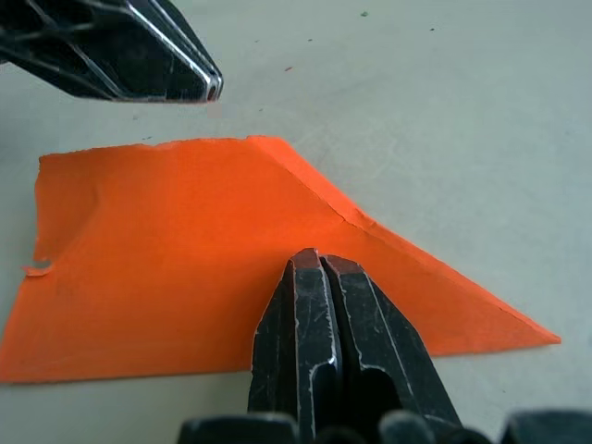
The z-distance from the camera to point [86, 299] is 0.11 metres.
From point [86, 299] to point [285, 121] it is 0.10 metres.
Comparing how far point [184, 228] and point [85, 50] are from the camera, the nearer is point [85, 50].
